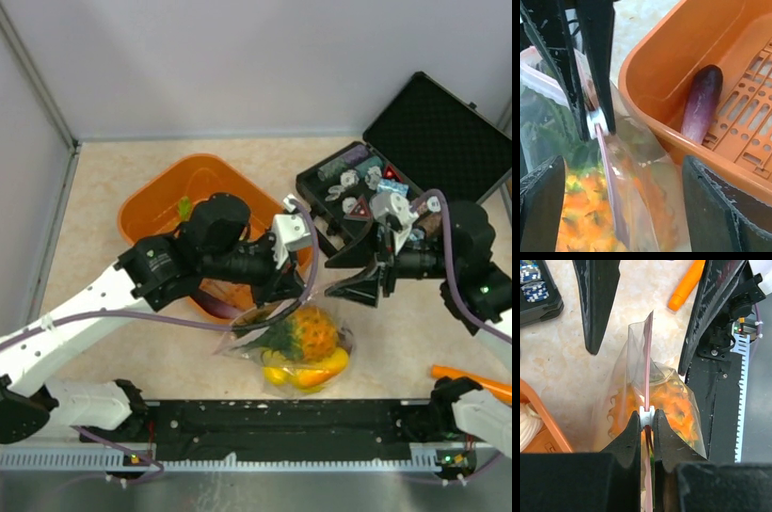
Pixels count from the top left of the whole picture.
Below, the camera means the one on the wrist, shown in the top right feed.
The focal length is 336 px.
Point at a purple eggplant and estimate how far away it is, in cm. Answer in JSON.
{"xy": [702, 104], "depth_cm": 44.6}
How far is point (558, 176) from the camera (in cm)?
13.0
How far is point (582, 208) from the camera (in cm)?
23.2
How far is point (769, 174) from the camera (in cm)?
40.7
